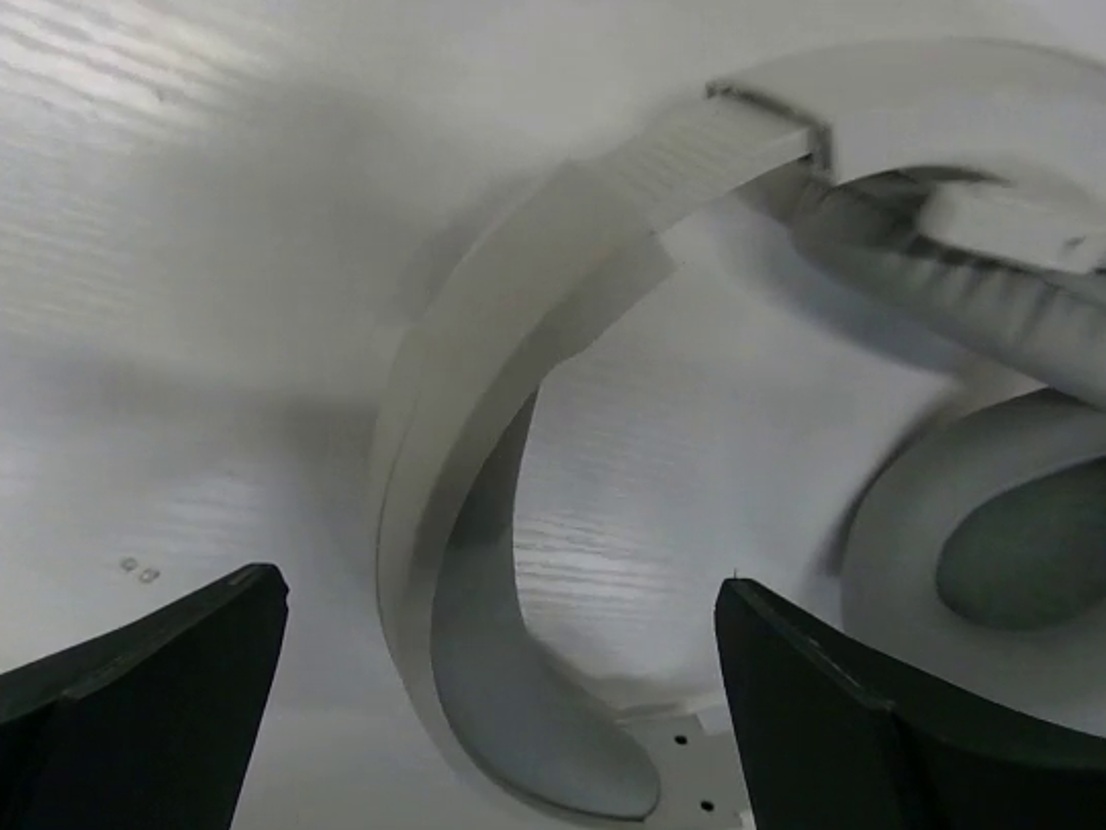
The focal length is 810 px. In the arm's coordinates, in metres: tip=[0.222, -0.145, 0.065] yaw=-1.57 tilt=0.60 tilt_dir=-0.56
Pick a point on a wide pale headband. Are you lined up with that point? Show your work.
Wide pale headband: at (1074, 142)
Where the gripper would land if lowered vertically: (485, 572)
Error right in the image ~ 0.093 m
Error up in the image ~ 0.077 m
Image right, in the arm's axes = (cos(yaw), sin(yaw)) = (cos(-1.57), sin(-1.57)) = (0.001, -1.000)
Image up, in the arm's axes = (-sin(yaw), cos(yaw)) = (1.000, 0.001)
Move = error right * image right + error up * image up = 0.093 * (0.001, -1.000) + 0.077 * (1.000, 0.001) = (0.077, -0.093) m
Target = tip + move = (0.222, -0.145) + (0.077, -0.093) = (0.299, -0.238) m
Distance to move = sqrt(0.077**2 + (-0.093)**2) = 0.121 m
Lined up (within 0.02 m)? 0.121 >= 0.02, so no
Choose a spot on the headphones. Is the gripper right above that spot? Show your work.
Headphones: at (992, 193)
Where the gripper would land if lowered vertically: (485, 572)
Error right in the image ~ 0.076 m
Error up in the image ~ 0.069 m
Image right, in the arm's axes = (cos(yaw), sin(yaw)) = (cos(-1.57), sin(-1.57)) = (0.001, -1.000)
Image up, in the arm's axes = (-sin(yaw), cos(yaw)) = (1.000, 0.001)
Move = error right * image right + error up * image up = 0.076 * (0.001, -1.000) + 0.069 * (1.000, 0.001) = (0.069, -0.076) m
Target = tip + move = (0.222, -0.145) + (0.069, -0.076) = (0.291, -0.221) m
Distance to move = sqrt(0.069**2 + (-0.076)**2) = 0.103 m
Lined up (within 0.02 m)? 0.103 >= 0.02, so no
